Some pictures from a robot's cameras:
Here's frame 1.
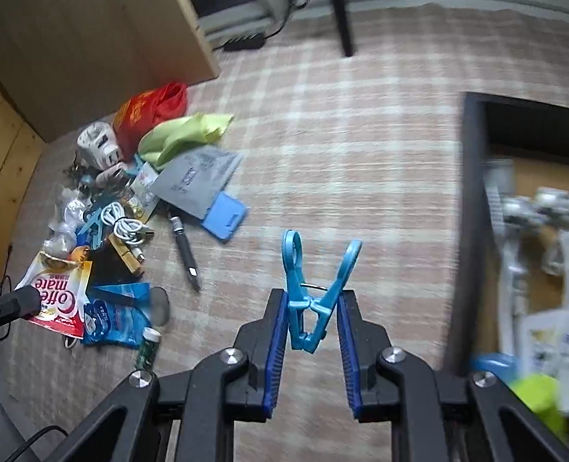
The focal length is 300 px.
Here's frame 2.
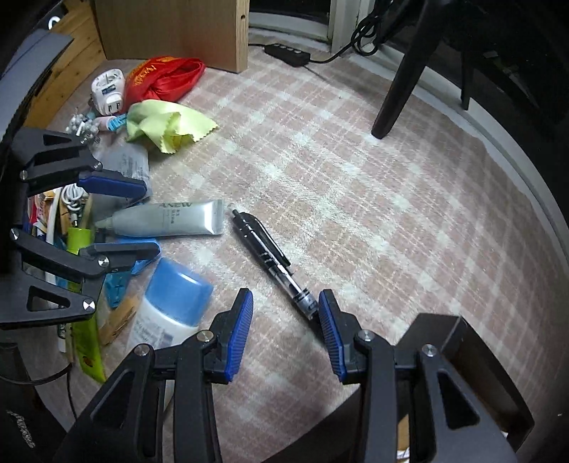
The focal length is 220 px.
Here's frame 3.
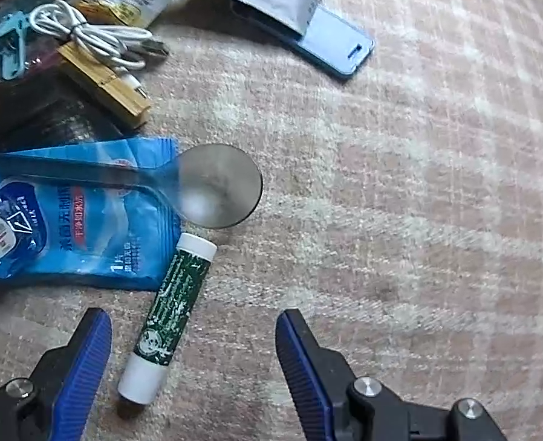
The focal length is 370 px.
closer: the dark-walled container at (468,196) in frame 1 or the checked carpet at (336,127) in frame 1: The dark-walled container
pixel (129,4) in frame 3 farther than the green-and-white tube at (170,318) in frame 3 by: 3.2 cm
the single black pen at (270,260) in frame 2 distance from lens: 13.8 cm
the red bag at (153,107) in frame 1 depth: 31.2 cm
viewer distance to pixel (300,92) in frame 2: 18.5 cm
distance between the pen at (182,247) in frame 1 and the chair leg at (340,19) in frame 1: 27.8 cm
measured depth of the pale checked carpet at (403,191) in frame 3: 16.7 cm
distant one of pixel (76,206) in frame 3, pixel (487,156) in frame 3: Pixel (487,156) in frame 3
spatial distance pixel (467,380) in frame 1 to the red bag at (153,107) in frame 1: 37.1 cm
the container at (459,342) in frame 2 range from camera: 8.3 cm
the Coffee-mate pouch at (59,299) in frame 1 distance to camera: 27.0 cm
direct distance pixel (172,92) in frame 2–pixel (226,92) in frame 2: 5.9 cm
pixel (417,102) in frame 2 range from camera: 18.2 cm
